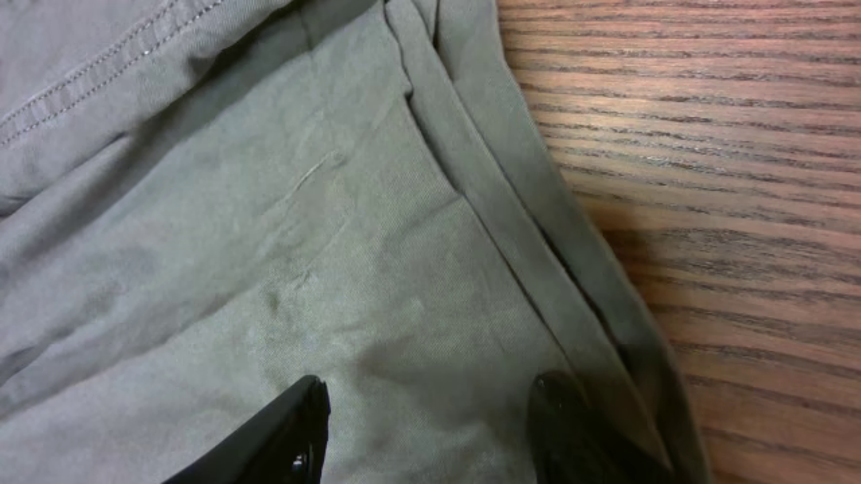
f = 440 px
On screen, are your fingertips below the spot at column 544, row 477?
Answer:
No.
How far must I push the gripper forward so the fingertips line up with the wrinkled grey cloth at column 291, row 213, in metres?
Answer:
Around 0.060 metres forward.
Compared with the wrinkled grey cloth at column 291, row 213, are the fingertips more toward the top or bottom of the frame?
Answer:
The fingertips are nearer the bottom of the frame than the wrinkled grey cloth at column 291, row 213.
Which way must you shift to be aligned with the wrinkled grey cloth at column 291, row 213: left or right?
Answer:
Confirmed: left.
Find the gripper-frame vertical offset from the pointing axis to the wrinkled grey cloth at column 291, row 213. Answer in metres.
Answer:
Move 0.020 metres up.
